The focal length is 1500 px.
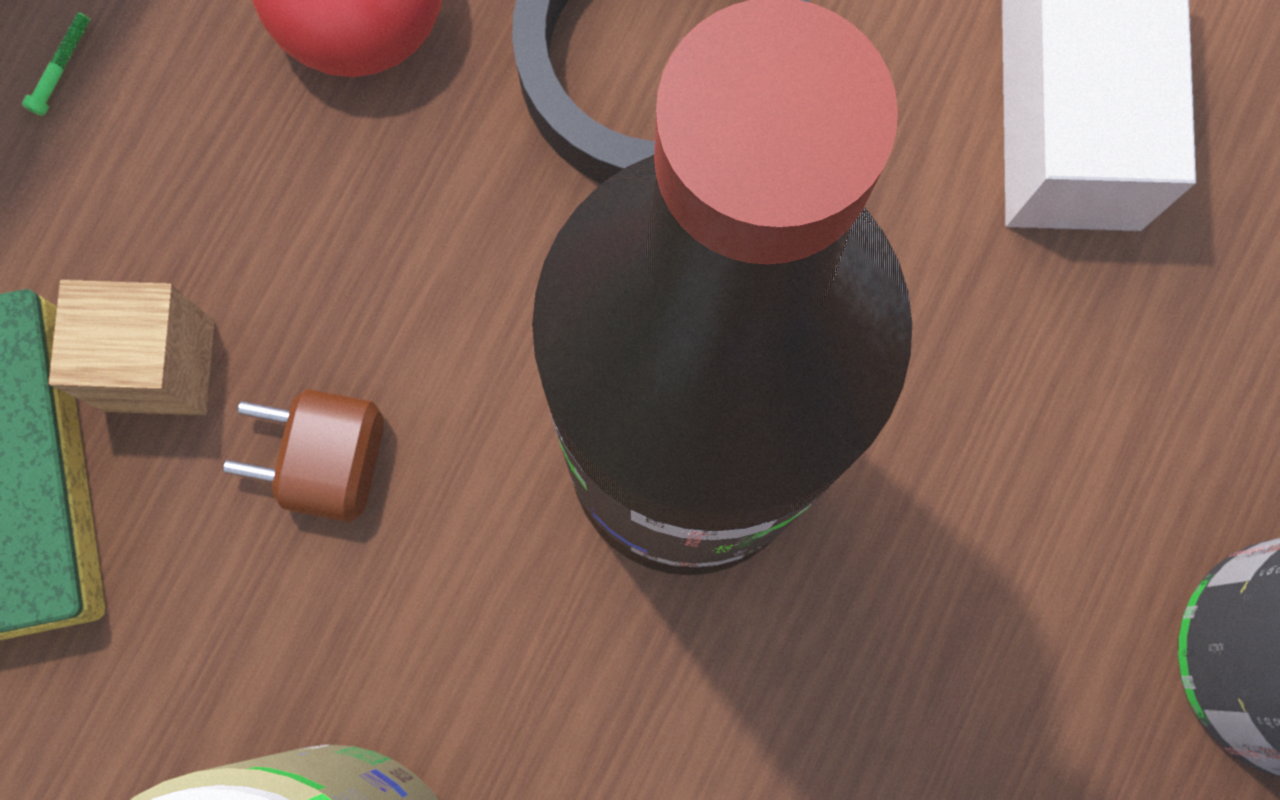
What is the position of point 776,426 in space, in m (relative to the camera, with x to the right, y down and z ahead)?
(0.024, 0.005, 0.268)

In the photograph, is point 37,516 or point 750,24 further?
point 37,516

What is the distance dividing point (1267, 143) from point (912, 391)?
148mm

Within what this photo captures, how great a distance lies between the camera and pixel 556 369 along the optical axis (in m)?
0.289

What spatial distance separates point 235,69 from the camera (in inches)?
19.88

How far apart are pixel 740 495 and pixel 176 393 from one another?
231 mm

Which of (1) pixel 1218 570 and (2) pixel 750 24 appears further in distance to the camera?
(1) pixel 1218 570

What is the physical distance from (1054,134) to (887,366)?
0.196 meters

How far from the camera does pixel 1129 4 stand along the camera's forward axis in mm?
456

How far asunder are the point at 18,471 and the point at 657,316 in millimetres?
282

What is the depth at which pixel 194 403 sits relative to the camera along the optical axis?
0.471 metres

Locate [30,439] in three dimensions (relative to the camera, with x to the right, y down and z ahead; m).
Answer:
(-0.186, 0.012, 0.456)

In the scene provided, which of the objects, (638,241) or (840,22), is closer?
(840,22)

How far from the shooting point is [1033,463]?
0.482 m

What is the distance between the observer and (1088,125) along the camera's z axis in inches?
17.69

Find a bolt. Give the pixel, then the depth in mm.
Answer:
(56, 66), 498 mm

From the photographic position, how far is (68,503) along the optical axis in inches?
17.97

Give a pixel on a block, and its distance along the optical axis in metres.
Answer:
(132, 347), 0.440 metres

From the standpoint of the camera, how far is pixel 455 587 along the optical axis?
1.555ft
